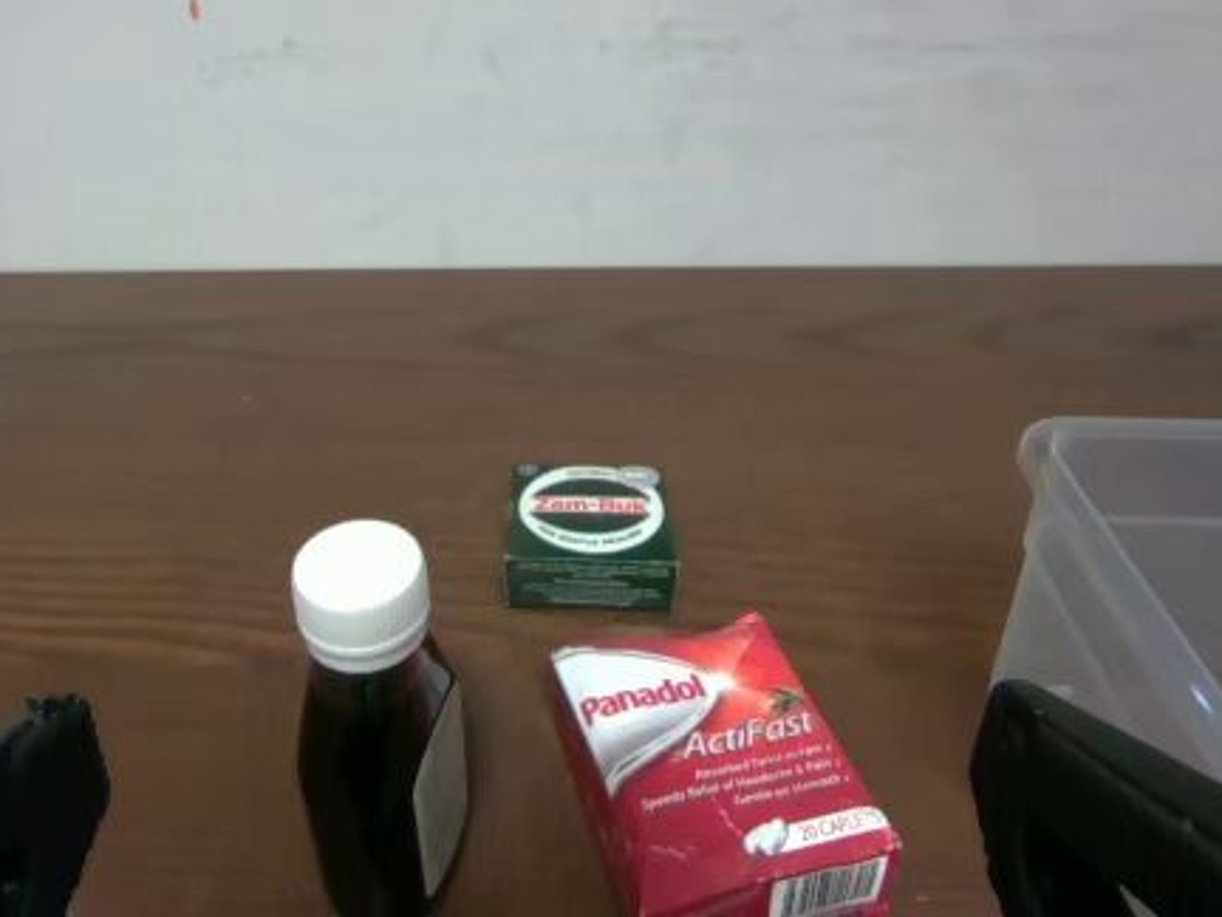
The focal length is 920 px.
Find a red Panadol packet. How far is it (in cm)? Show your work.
Position in the image: (745, 830)
Edges: (588, 802), (847, 758)
Apparent size = sqrt((847 - 588)**2 + (802 - 758)**2) = 263 px
Real size ~ 7.0 cm
Depth = focal length * real size / apparent size = 920 * 7.0 / 263 = 24.5 cm
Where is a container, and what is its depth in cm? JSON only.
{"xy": [1209, 621], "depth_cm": 28.5}
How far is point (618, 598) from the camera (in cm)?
34.3
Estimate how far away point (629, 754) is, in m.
0.248
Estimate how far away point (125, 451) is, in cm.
44.4
